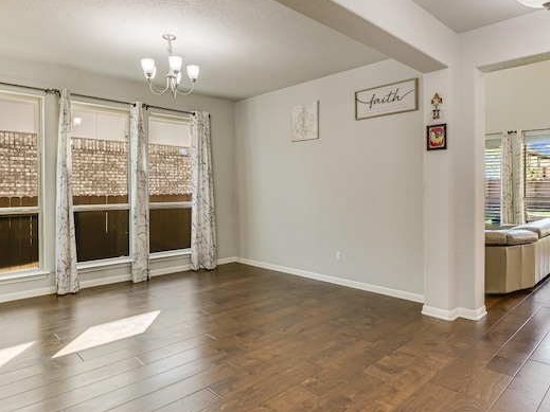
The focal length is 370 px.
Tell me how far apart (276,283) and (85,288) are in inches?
97.3

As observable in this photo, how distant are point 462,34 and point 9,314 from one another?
5.37m

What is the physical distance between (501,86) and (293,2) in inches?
285

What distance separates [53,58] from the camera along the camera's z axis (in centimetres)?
433

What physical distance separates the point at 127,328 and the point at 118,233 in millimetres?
2251

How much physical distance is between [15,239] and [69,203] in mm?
747

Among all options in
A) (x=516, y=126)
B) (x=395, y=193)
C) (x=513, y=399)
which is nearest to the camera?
(x=513, y=399)

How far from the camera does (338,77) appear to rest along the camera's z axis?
4.74 meters

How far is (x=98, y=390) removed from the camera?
8.07 ft

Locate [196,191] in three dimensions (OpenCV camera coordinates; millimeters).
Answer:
(-1223, -241, 5841)

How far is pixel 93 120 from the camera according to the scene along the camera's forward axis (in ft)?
16.9

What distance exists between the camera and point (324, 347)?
2966 millimetres

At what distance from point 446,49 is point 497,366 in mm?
2672

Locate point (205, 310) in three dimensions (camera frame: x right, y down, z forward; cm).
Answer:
(-72, 109, 395)

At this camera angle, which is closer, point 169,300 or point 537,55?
point 537,55

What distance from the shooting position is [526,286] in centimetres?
436

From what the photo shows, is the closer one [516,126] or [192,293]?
[192,293]

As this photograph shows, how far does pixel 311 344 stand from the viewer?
3.04 meters

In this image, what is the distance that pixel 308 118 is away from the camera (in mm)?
5140

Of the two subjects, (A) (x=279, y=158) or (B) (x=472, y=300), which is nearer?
(B) (x=472, y=300)

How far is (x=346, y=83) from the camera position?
183 inches

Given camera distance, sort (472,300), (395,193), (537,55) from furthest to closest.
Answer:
(395,193) > (472,300) > (537,55)

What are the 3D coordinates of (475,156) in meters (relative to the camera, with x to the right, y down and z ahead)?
(1.89, -0.47, 3.33)
